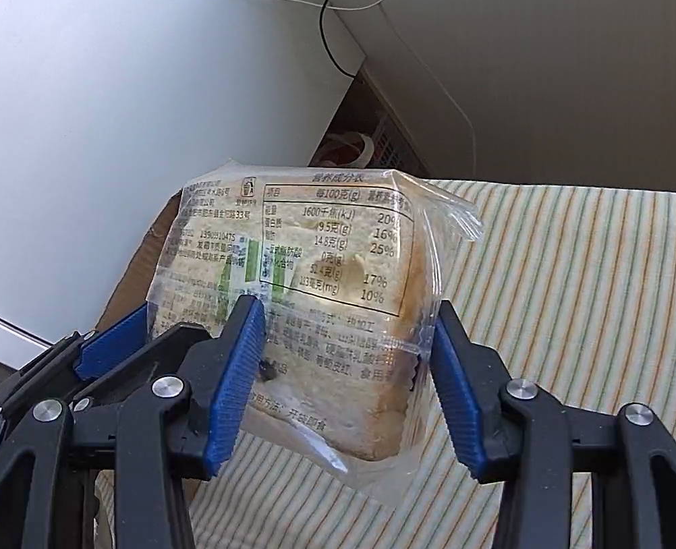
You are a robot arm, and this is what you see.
The point at (66, 99) is how far from the camera? 33.0cm
Need depth of the point at (174, 191) from the camera. 45.4cm
From the camera's point of view, which is nearer: the point at (645, 191) or the point at (380, 421)? The point at (380, 421)
What's the camera's distance to the point at (652, 250)? 18.9cm
Tell me which of the point at (28, 390) and the point at (467, 422) sits nearer to the lens. The point at (467, 422)
